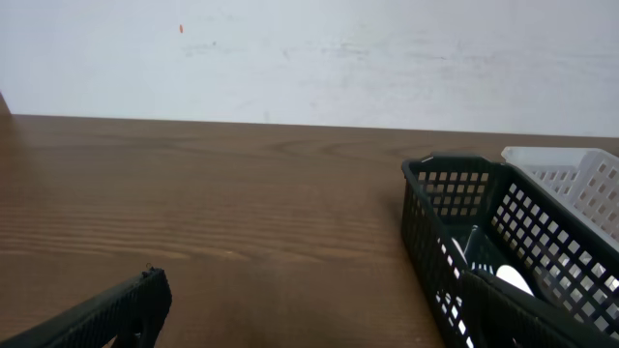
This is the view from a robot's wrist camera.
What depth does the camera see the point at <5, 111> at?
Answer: 58.9 centimeters.
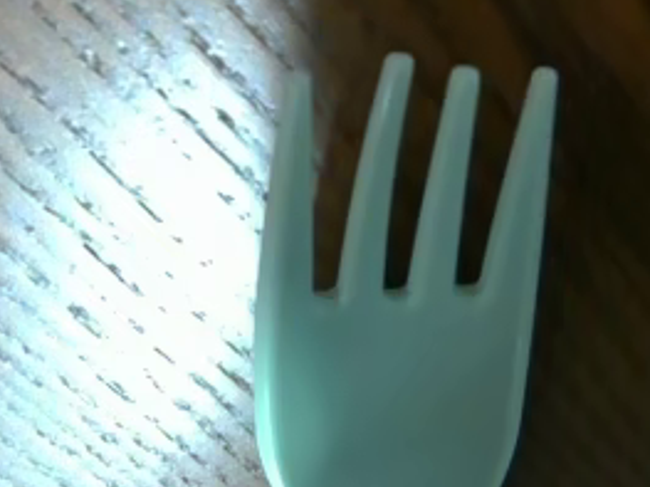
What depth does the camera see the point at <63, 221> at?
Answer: 7.7 centimeters.
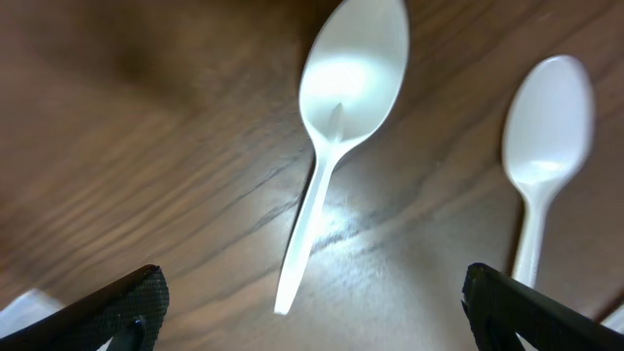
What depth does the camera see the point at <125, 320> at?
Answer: 7.8 centimeters.
